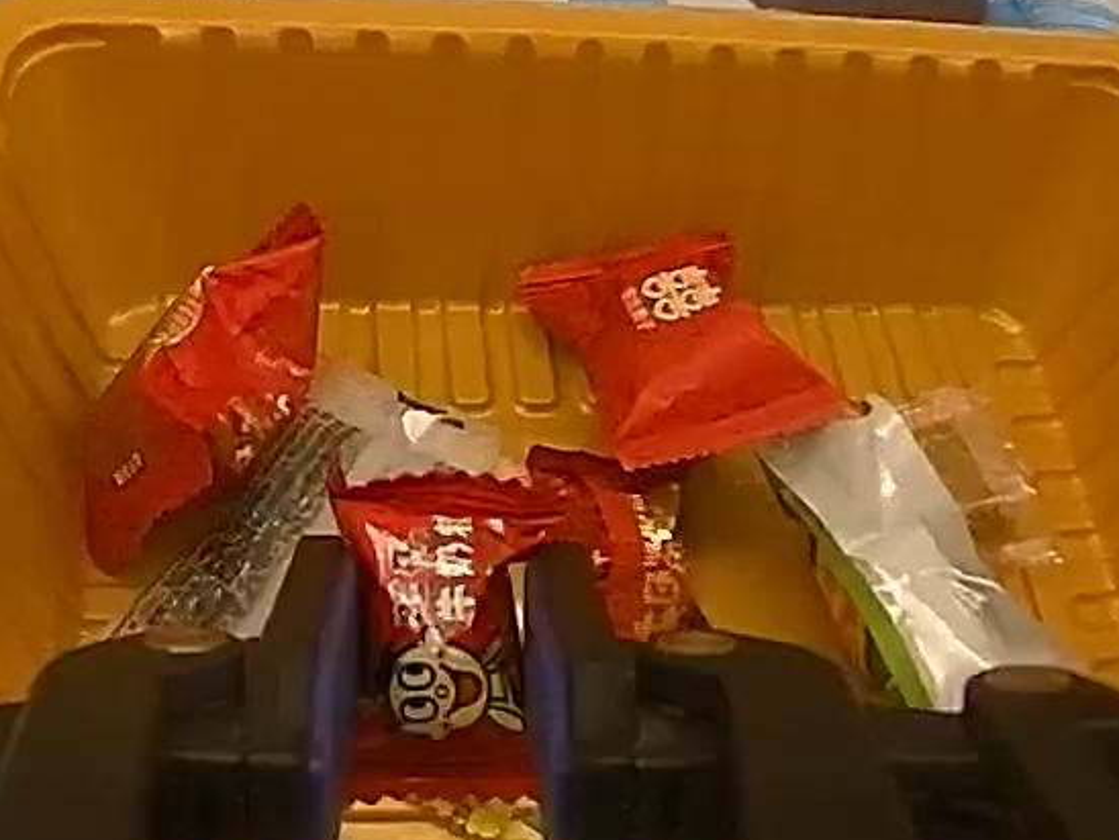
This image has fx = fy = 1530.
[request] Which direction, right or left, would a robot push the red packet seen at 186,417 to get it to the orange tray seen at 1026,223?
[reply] right
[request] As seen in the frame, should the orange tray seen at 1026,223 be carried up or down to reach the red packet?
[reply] down
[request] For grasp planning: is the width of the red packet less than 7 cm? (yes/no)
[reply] Yes
